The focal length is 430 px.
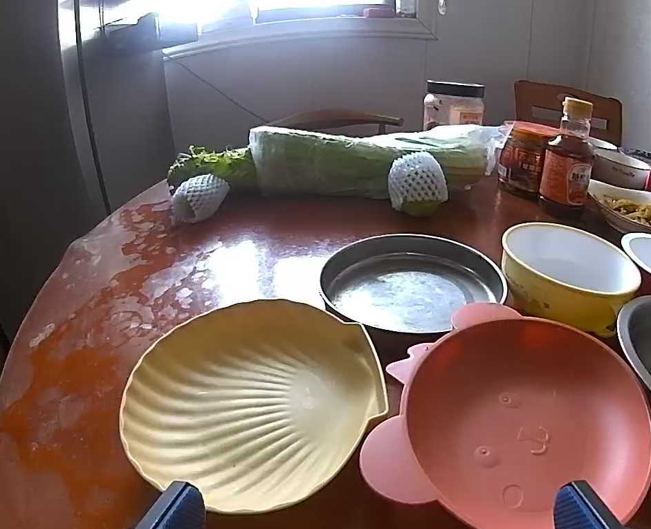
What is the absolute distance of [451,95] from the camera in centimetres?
61.8

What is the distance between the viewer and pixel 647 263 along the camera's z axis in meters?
0.300

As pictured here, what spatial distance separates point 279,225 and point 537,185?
13.12 inches

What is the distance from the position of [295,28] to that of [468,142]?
1.088 metres

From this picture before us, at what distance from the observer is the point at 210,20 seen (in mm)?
1272

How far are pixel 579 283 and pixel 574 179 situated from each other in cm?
19.2

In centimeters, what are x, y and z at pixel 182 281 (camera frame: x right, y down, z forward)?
(-12.9, 1.0, 37.0)

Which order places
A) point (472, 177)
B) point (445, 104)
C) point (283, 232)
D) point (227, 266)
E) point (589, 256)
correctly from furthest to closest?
point (445, 104)
point (472, 177)
point (283, 232)
point (227, 266)
point (589, 256)

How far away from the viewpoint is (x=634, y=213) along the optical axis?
1.464ft

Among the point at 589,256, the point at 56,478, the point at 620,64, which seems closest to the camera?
the point at 56,478

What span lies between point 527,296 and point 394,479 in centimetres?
17.8

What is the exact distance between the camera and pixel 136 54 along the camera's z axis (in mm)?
1046

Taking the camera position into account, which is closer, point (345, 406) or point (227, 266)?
point (345, 406)

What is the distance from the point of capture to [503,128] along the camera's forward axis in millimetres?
498

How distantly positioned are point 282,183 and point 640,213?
0.454 metres

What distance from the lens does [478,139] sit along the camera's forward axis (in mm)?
484

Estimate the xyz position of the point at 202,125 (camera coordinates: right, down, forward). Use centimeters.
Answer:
(-43.6, -50.4, 140.8)

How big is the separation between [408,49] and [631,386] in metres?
1.422

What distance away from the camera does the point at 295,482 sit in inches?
6.95

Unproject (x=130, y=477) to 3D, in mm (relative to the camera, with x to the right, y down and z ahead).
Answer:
(-110, 106, 191)

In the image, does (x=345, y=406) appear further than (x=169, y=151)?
No

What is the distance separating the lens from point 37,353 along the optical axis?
0.969 ft

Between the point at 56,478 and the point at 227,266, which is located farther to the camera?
the point at 227,266
